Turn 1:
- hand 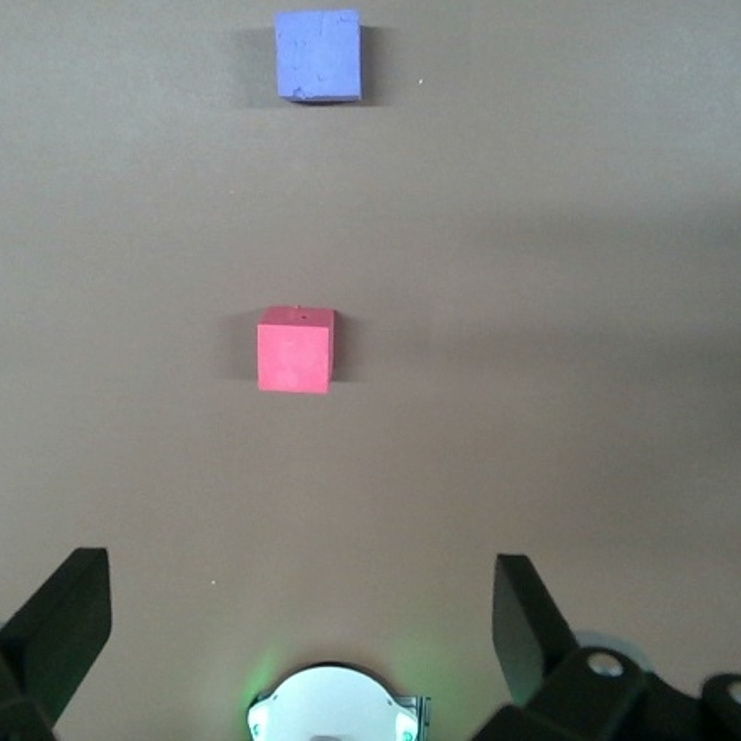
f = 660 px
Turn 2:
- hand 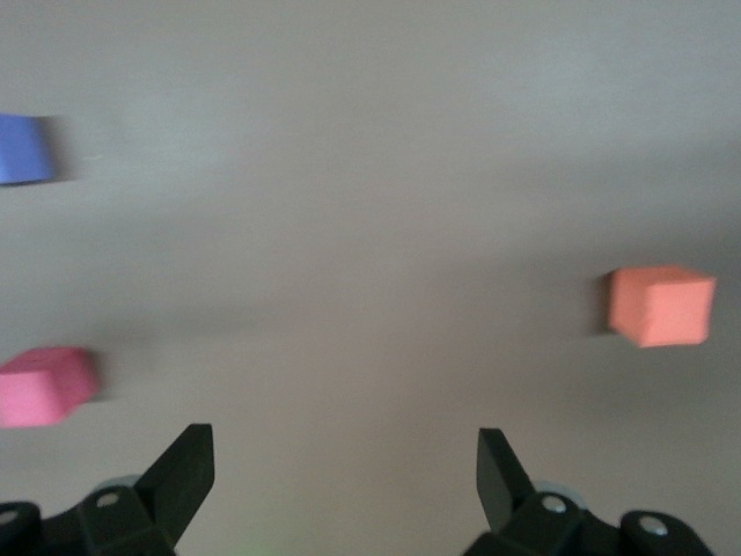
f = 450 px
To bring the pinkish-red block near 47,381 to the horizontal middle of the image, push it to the right.
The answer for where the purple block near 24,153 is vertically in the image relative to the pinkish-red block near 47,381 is up.
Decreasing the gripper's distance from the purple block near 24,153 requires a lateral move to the left.
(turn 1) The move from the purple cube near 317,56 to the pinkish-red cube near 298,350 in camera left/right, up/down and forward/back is 1.8 centimeters to the left, 21.7 centimeters down and 6.8 centimeters forward.
